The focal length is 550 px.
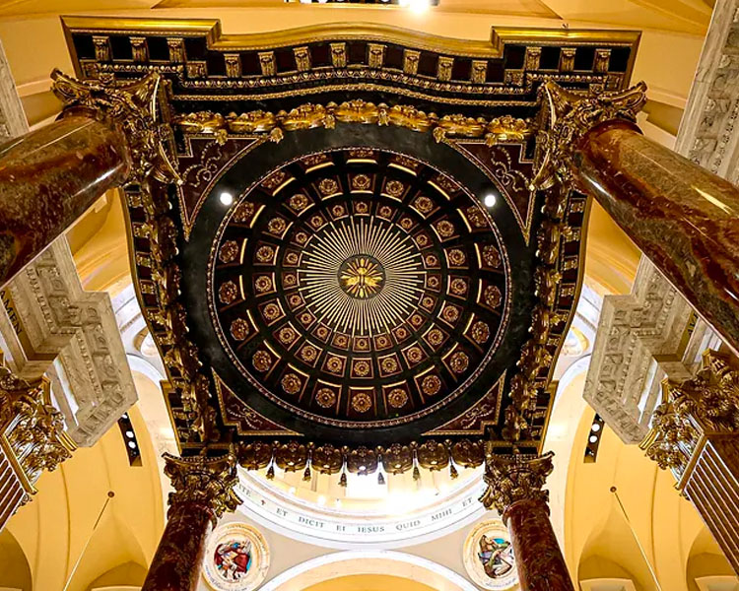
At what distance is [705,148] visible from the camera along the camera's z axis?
4.72 meters

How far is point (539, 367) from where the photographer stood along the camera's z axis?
22.0ft

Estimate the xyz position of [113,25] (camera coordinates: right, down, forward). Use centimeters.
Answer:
(-229, -242, 492)

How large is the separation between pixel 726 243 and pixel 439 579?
1161cm

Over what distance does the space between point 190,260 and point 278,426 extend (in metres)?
2.52

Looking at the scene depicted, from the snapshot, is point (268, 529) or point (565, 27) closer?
point (565, 27)

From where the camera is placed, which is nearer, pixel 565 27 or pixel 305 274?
pixel 565 27

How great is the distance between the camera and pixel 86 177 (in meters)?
3.71

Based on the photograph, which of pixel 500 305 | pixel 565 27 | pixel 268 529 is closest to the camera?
pixel 565 27

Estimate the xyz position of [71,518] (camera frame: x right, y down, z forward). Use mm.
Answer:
(-5869, 4394, 10812)

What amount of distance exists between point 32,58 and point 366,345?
5.22 metres

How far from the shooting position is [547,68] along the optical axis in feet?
17.3

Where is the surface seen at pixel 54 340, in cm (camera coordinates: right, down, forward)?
(-315, 45, 549)

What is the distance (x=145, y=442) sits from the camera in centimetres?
1118

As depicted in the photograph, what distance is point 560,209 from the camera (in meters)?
5.82

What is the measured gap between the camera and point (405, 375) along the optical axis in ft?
25.1

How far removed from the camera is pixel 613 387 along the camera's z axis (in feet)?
19.7

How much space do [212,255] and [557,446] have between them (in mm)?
8516

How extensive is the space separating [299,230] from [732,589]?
34.2ft

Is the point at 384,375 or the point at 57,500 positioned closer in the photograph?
the point at 384,375

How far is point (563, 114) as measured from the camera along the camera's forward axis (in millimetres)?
4719

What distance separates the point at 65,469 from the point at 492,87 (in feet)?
34.5

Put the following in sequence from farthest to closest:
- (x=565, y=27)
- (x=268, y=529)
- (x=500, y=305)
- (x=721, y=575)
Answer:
(x=268, y=529) → (x=721, y=575) → (x=500, y=305) → (x=565, y=27)
